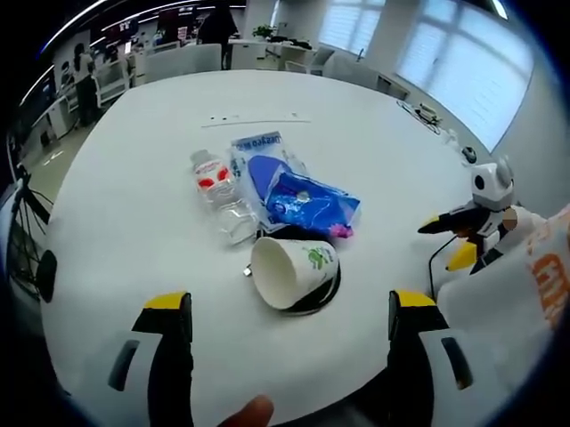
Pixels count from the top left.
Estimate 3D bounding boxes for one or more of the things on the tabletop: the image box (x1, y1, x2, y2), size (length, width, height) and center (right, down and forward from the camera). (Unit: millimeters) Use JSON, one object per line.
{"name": "clear plastic bottle", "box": [191, 149, 257, 245], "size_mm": [157, 46, 56], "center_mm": [-98, -31, 255]}

